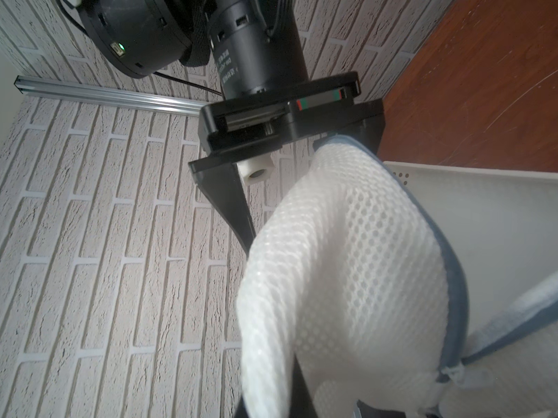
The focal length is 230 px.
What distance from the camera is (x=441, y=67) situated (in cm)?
48.4

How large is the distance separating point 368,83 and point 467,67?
9.72 inches

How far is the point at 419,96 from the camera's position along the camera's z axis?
534mm

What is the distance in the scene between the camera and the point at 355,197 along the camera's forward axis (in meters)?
0.096

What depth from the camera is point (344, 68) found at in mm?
599

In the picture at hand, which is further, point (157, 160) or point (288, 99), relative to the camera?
point (157, 160)

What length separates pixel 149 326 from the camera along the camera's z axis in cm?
49.3

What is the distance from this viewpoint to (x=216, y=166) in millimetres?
143

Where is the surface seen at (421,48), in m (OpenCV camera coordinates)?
(0.319, -0.337, 0.541)

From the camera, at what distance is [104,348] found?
1.513ft

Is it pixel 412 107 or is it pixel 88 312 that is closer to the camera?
pixel 88 312

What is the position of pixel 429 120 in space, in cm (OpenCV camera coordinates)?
(31.5, -17.3, 50.2)

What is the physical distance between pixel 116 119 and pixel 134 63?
1.922ft

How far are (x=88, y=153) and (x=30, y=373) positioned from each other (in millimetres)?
451

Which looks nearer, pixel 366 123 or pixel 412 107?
pixel 366 123

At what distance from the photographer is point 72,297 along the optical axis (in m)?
0.478

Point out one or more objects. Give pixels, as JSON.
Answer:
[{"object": "mesh", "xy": [344, 271]}]

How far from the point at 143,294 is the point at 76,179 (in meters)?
0.312
